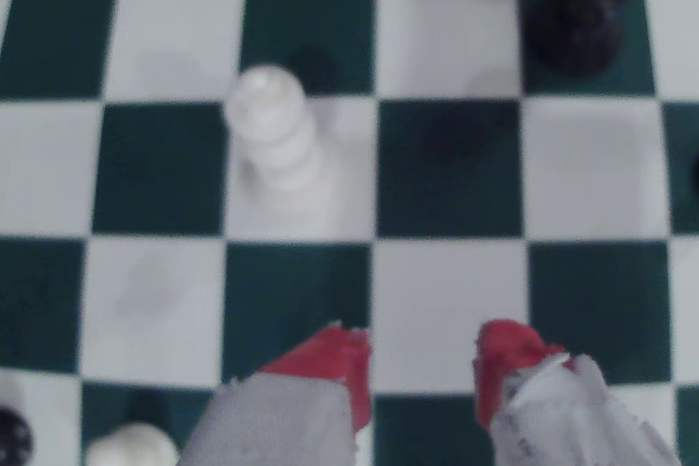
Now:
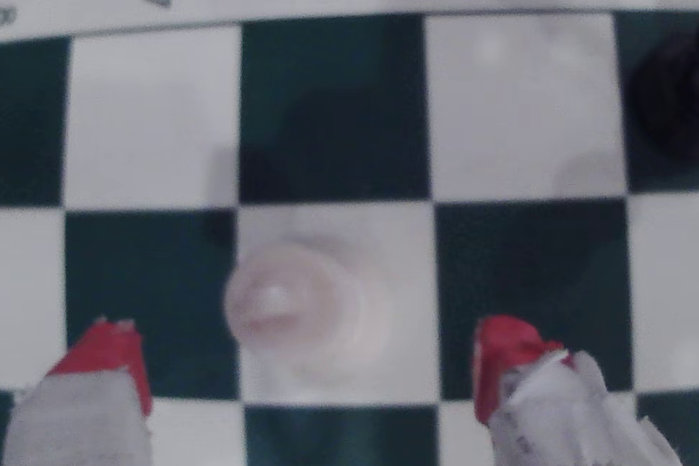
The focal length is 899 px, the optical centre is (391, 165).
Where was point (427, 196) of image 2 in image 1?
[373, 93]
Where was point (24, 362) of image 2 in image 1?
[53, 221]
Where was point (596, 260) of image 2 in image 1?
[498, 143]
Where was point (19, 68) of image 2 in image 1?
[76, 6]
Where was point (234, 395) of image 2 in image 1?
[222, 236]
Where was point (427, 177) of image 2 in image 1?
[373, 81]
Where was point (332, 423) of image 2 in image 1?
[295, 257]
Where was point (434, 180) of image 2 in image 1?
[378, 84]
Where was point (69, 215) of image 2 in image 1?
[108, 106]
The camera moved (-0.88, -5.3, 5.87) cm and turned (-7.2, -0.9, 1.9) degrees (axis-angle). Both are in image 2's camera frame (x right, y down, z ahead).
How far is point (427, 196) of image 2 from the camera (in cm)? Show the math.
Match in image 1: (373, 93)
Lens distortion: small
Corrected for the turn = (373, 93) rotated by (7.2, 0.9, -1.9) degrees = (383, -22)
Parallax in y = -22 - 196 = -218 px
Pixels from centre = -22 - 165 = -187 px
Depth = (focal length × move down - pixels from centre × move ahead) / parallax = (899 × (-5.3) - (-187) × 5.87) / (-218) = (-4764.7 - (-1097.69)) / (-218) = -3667.01 / (-218) = 16.8 cm
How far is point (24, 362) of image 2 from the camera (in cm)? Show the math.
Match in image 1: (53, 221)
Lens distortion: too large to triangulate
Depth ≈ 16.8 cm
